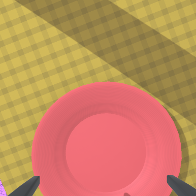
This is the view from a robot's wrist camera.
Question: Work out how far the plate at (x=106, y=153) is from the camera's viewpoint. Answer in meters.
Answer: ~0.235 m

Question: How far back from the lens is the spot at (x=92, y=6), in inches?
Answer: ~9.0 in

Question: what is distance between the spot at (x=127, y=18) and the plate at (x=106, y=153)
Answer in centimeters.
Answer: ~16.8 cm

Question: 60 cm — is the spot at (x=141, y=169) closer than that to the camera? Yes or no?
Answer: yes

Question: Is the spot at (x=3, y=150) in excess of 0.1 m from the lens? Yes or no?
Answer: yes

